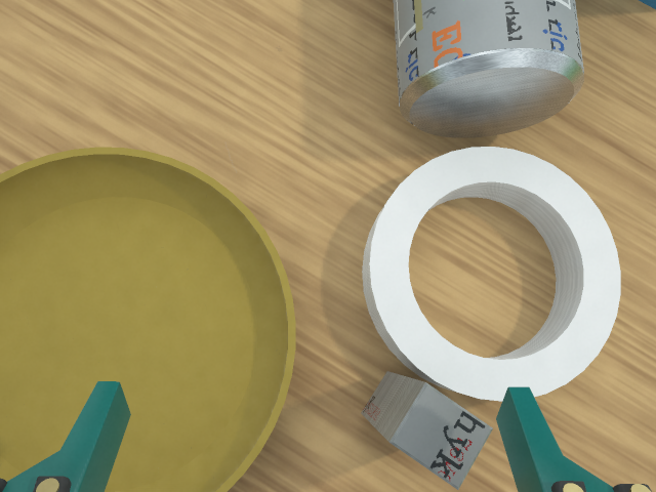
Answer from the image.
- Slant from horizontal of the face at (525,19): 1 deg
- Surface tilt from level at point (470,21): 29 deg
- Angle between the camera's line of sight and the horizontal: 79 deg
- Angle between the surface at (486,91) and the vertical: 0 deg
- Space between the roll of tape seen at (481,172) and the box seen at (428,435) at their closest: 0.006 meters
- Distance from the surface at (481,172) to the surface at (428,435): 0.118 meters
